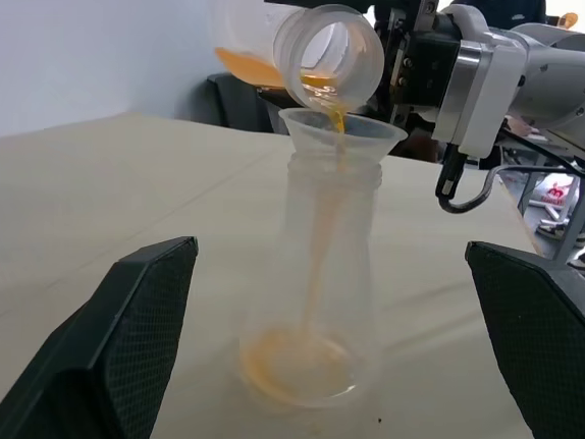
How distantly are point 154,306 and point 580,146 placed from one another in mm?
291

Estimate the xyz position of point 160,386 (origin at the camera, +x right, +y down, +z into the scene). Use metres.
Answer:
(-0.025, 0.032, 0.077)

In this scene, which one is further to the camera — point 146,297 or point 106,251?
point 106,251

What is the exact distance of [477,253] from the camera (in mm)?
94

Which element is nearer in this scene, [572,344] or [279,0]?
[572,344]

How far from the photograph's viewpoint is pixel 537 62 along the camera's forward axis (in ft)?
0.693

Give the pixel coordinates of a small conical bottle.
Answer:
(310, 277)

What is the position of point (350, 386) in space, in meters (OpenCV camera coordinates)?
(0.035, 0.103, 0.244)

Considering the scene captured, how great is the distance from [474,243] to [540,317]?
0.097 ft

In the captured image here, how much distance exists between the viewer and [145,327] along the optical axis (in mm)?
70

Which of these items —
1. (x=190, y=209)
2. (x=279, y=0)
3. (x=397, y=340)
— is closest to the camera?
(x=279, y=0)

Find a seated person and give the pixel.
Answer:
(503, 0)

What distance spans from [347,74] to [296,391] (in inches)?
7.09

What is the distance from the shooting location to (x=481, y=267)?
9.2 centimetres

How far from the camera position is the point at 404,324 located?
30.5 cm

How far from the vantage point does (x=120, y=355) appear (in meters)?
0.062

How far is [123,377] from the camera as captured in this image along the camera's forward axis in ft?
0.206

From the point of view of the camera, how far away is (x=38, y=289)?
315 millimetres
